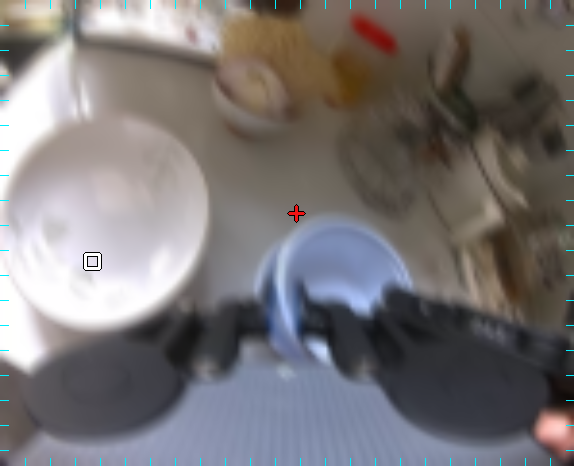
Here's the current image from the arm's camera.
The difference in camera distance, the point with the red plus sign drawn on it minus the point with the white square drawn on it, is 14.1 cm.
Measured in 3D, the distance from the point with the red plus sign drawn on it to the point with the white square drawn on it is 22.2 cm.
